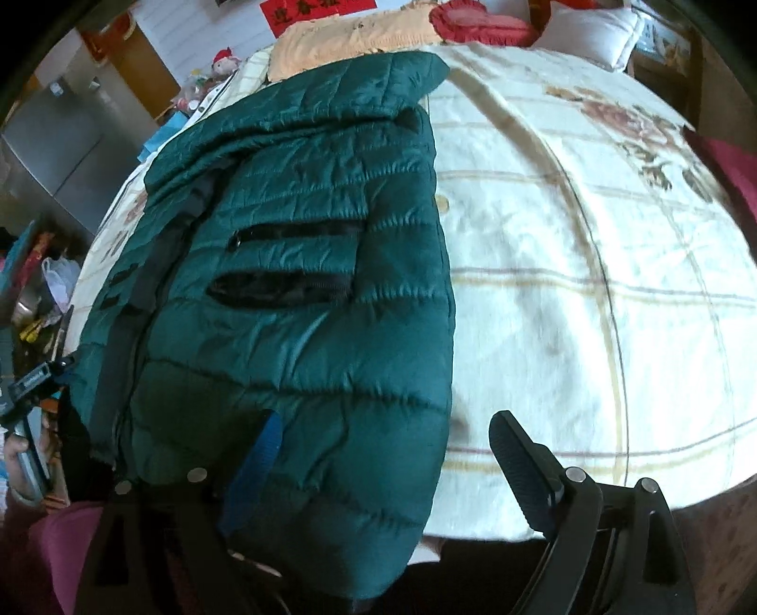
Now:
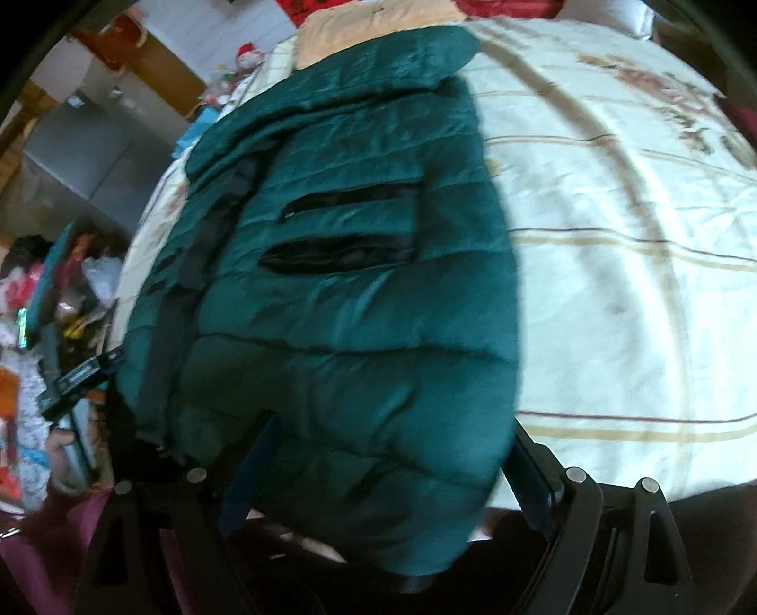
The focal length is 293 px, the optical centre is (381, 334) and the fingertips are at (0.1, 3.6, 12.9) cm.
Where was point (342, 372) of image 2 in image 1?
[281, 410]
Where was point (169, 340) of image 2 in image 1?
[121, 360]
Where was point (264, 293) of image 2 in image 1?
[210, 323]
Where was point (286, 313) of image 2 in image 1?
[230, 346]
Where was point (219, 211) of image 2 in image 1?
[173, 230]
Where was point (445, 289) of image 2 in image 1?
[379, 334]
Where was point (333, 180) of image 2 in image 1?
[283, 210]
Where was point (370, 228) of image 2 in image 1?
[313, 265]
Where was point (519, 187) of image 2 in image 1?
[465, 226]
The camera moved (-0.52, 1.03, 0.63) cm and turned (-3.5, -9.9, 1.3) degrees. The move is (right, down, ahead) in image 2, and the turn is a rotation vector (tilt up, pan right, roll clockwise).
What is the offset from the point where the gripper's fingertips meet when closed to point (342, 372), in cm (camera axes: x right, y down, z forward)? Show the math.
In image 1: (281, 410)
Lens distortion: too large to triangulate
Depth by eye ≈ 11.8 cm
Right of the camera = (x − centre x) × depth ÷ focal length = (342 − 381) × 11.8 ÷ 293 = -1.6 cm
Down from the camera = (y − centre y) × depth ÷ focal length = (372 − 334) × 11.8 ÷ 293 = 1.5 cm
From the fingertips = (right, down, depth) − fingertips = (-1.6, 1.5, 11.8) − (0.1, 3.6, 12.9) = (-1.7, -2.1, -1.1) cm
Is that point where the fingertips would close? no
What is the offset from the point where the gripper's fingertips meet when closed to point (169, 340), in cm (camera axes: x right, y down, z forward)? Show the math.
In image 1: (121, 360)
Lens distortion: too large to triangulate
Depth by eye ≈ 19.1 cm
Right of the camera ≈ -17.1 cm
Down from the camera ≈ 0.5 cm
From the fingertips = (right, down, depth) − fingertips = (-17.1, 0.5, 19.1) − (0.1, 3.6, 12.9) = (-17.2, -3.1, 6.2) cm
Is that point where the fingertips would close? no
